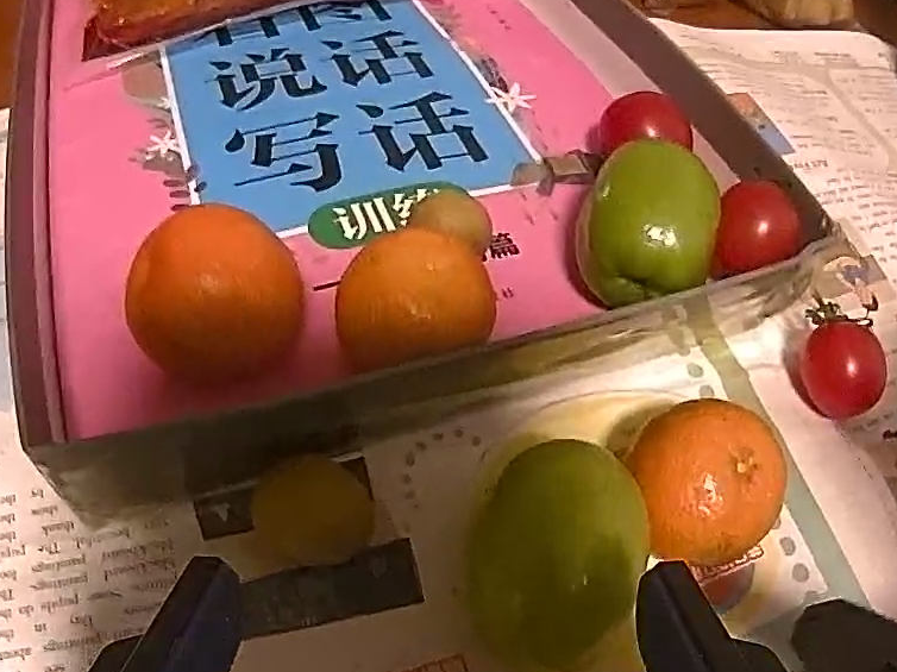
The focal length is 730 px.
If a robot misplaced the mandarin at pixel (708,481) onto the green fruit at pixel (557,552)'s location, which direction in the image fixes it, right or left?
(A) left (B) right
Answer: B
Would denying that the mandarin at pixel (708,481) is to the left of the green fruit at pixel (557,552) be a mistake?
(A) yes (B) no
Answer: B
